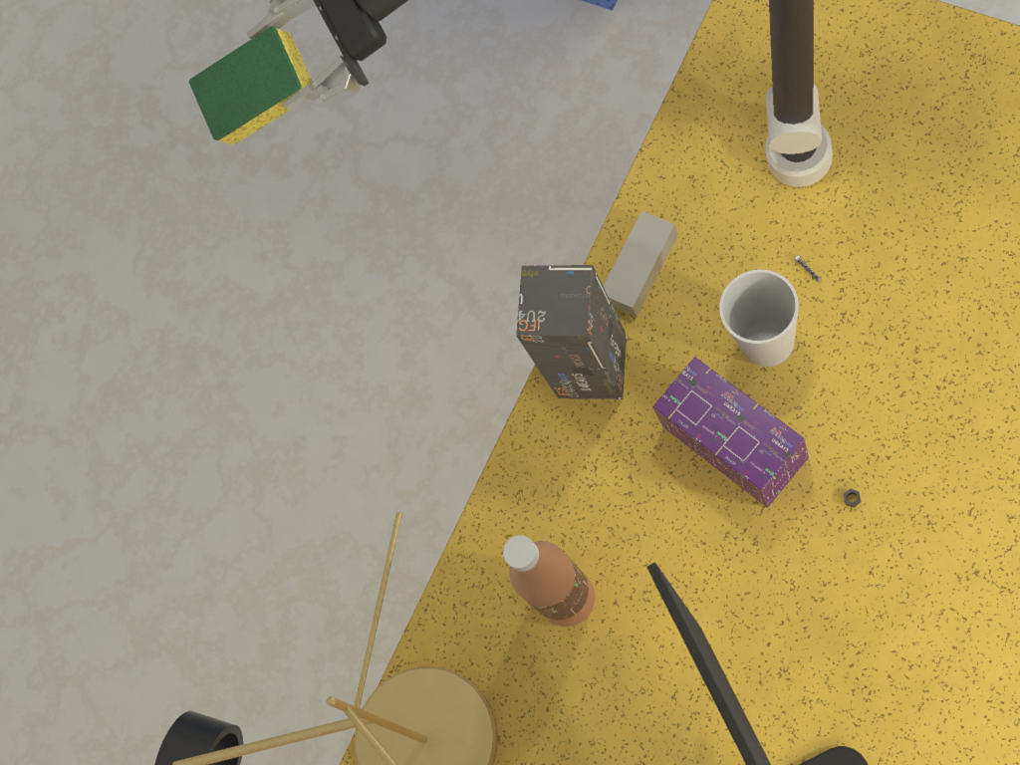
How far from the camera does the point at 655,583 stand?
139.2cm

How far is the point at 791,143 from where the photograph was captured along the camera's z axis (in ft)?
5.96

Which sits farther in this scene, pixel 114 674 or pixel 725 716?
pixel 114 674

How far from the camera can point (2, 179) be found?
299.1 centimetres

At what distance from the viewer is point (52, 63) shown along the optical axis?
3.04 meters

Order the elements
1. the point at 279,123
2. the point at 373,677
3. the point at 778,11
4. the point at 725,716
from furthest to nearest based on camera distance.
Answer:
the point at 279,123 > the point at 373,677 > the point at 778,11 > the point at 725,716

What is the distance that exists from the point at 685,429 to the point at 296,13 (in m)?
0.56

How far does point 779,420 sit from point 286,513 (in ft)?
3.72

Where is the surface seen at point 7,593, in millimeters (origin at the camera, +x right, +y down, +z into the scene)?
(-784, 329, 2761)

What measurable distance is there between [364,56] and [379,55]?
4.129 ft

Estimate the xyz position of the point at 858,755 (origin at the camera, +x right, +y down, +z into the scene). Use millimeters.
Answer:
(336, 361, 1710)

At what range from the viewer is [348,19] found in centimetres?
165.8

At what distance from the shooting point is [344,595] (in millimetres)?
2639

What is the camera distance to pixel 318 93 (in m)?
1.67

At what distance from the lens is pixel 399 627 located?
2.61 metres

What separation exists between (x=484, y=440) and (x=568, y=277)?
3.215ft

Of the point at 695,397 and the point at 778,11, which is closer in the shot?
the point at 778,11

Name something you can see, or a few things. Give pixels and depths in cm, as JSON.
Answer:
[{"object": "bottle", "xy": [549, 581], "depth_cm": 167.0}]
